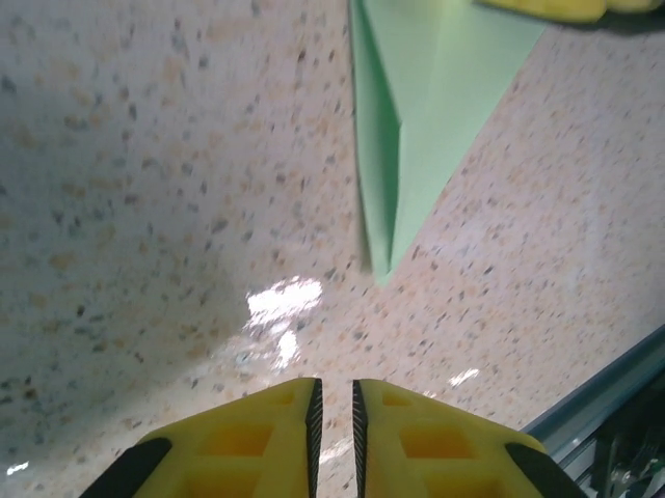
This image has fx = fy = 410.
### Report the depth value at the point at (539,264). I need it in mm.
190 mm.

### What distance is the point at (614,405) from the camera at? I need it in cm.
29 cm.

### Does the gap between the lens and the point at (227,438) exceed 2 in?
Yes.

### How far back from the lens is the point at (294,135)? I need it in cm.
11 cm.

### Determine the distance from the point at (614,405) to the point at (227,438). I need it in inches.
13 in.

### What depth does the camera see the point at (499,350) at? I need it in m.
0.19 m.

